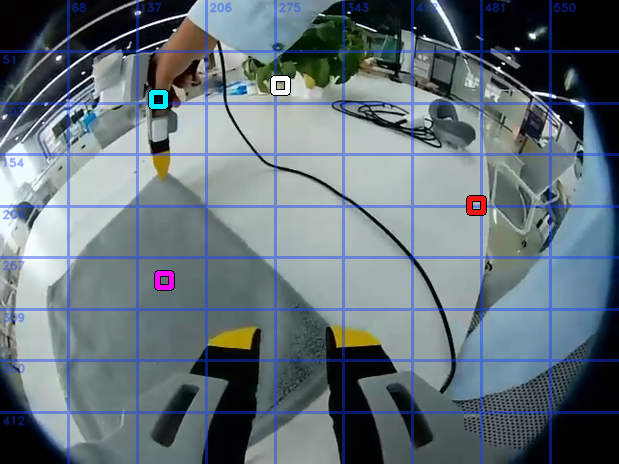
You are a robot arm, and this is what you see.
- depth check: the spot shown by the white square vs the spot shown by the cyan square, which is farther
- the spot shown by the white square
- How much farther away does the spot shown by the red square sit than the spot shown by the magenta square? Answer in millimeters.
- 74 millimetres
